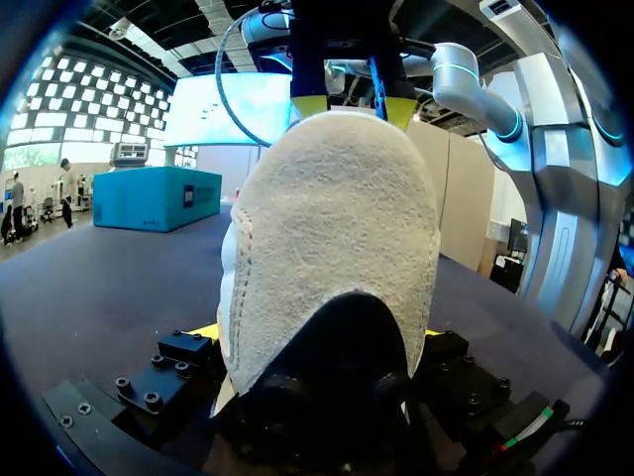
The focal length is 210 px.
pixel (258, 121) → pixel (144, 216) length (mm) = 1320
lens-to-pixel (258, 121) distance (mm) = 1347
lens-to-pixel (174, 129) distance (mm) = 1208
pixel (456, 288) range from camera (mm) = 253
